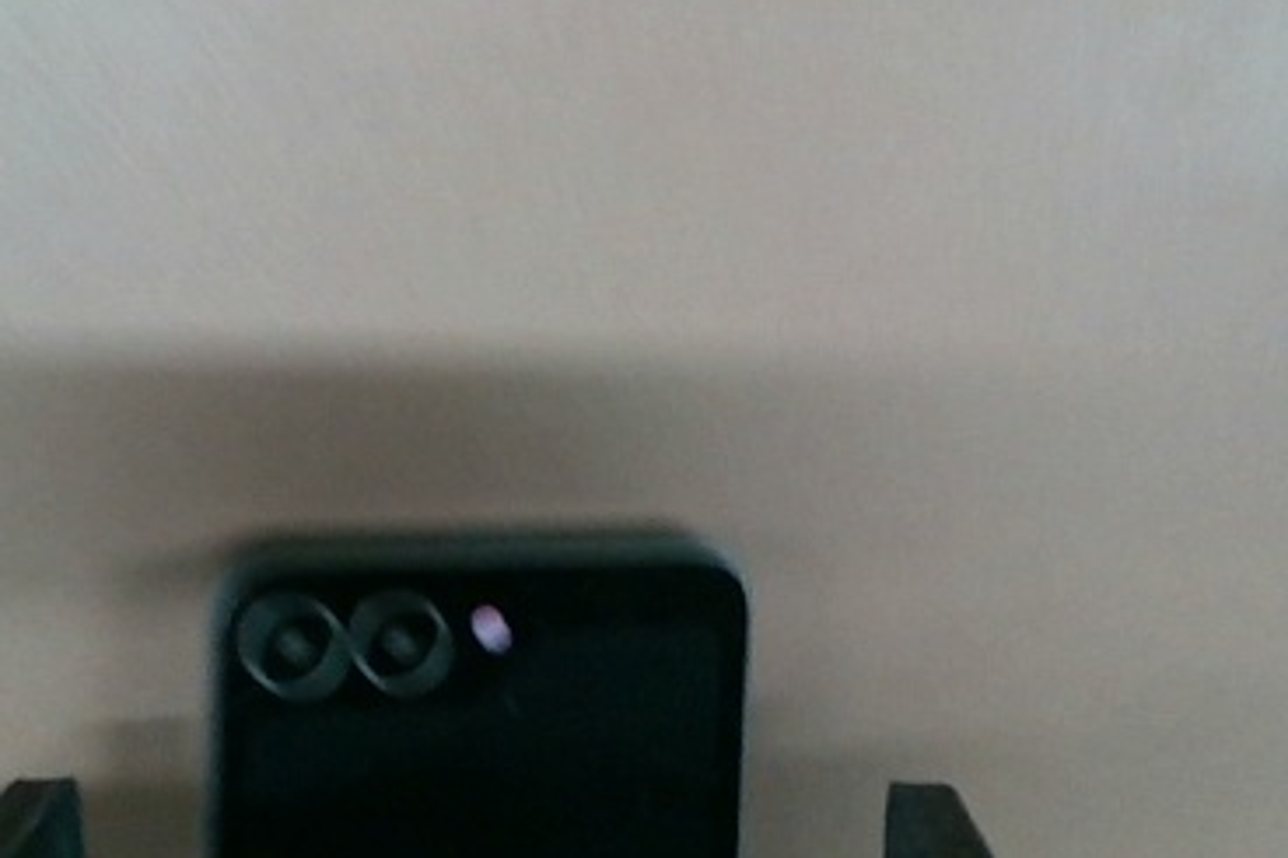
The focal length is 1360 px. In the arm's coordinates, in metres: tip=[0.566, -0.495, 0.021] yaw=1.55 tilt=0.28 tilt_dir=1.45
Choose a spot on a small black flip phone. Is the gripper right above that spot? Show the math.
Small black flip phone: pixel (477, 849)
Spot straight below the gripper: (470, 782)
Error right in the image ≈ 0.000 m
Error up in the image ≈ -0.009 m
Image right, in the arm's axes = (cos(yaw), sin(yaw)) = (cos(1.55), sin(1.55)) = (0.021, 1.000)
Image up, in the arm's axes = (-sin(yaw), cos(yaw)) = (-1.000, 0.021)
Move = error right · image right + error up · image up = 0.000 · (0.021, 1.000) + (-0.009) · (-1.000, 0.021) = (0.009, 0.000) m
Target = tip + move = (0.566, -0.495) + (0.009, 0.000) = (0.575, -0.495) m
Distance to move = √(0.009² + 0.000²) = 0.009 m
Lined up (within 0.02 m)? 0.009 < 0.02, so yes
